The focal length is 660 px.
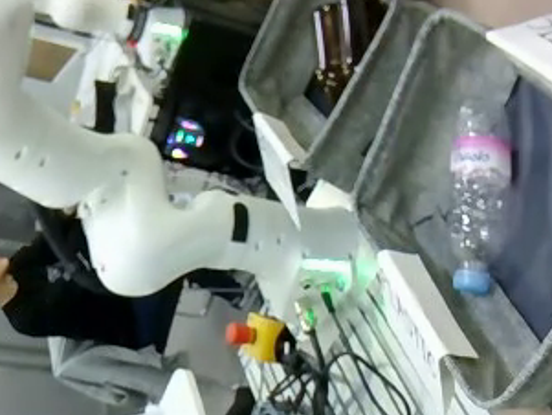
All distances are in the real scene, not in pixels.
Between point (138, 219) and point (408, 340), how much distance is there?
424 mm

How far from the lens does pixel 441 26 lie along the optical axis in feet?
1.893

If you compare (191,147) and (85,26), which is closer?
(85,26)

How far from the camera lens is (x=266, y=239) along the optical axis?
3.217 feet

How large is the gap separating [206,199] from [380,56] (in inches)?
15.67

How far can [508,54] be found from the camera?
0.483 meters

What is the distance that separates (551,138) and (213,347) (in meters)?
2.064

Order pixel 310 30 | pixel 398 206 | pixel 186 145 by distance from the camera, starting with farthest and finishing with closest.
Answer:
pixel 186 145 > pixel 310 30 > pixel 398 206

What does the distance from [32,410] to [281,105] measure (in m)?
2.928

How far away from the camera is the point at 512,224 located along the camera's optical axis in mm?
580

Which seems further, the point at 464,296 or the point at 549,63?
the point at 464,296

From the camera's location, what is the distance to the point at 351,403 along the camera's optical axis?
3.123 ft

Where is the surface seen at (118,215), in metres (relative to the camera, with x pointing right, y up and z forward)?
(-0.205, -0.009, 0.859)

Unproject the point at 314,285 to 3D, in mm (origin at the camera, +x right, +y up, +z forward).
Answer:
(59, -116, 1003)

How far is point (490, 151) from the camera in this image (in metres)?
0.596

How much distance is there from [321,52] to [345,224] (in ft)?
0.945

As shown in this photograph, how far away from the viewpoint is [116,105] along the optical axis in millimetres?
2189

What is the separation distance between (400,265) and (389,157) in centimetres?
11.6

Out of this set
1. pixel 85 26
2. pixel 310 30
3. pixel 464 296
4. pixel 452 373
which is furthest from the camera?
pixel 85 26

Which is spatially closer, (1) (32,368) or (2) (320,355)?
(2) (320,355)

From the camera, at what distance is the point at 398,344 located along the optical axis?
2.946ft

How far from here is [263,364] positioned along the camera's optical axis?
118.3 cm

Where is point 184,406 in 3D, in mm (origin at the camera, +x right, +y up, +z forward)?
(-166, -367, 1191)
